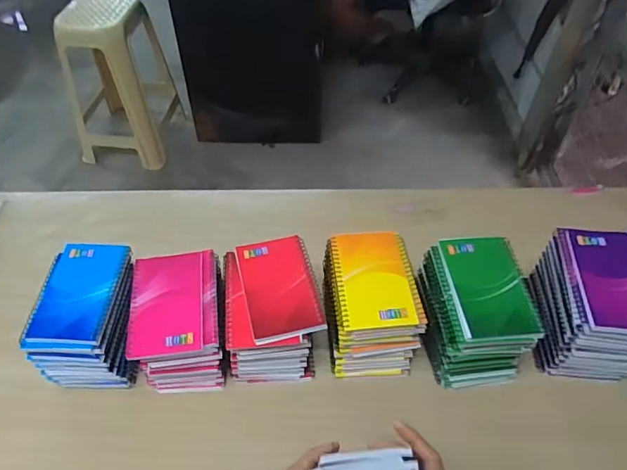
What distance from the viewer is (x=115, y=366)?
1.808ft

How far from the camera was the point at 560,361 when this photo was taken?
0.585 meters

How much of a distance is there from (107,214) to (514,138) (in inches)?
87.60

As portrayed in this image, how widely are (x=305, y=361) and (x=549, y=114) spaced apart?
2.034 m

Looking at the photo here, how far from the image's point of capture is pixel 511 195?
0.791 m

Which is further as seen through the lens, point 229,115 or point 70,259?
point 229,115

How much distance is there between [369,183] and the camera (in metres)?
2.330

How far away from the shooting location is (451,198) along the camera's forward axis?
801mm

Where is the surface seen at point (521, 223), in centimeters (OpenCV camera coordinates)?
(32.7, -1.9, 78.6)

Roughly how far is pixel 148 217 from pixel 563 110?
192.5cm

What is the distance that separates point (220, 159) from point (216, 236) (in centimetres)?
168.3

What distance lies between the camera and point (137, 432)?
2.158 feet

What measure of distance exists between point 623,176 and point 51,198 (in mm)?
1857

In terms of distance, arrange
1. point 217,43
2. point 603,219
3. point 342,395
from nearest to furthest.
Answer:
1. point 342,395
2. point 603,219
3. point 217,43

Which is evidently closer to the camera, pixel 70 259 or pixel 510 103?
pixel 70 259

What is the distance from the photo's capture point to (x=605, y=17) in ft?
5.868

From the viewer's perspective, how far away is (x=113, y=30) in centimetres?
198.6

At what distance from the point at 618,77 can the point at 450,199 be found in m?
1.392

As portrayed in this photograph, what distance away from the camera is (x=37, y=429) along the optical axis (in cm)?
57.9

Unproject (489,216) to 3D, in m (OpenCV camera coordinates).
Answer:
(0.281, -0.030, 0.793)

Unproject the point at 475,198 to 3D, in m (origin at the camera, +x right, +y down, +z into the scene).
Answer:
(0.260, -0.060, 0.797)

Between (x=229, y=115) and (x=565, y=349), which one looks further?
(x=229, y=115)

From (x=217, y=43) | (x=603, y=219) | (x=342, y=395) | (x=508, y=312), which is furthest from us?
(x=217, y=43)
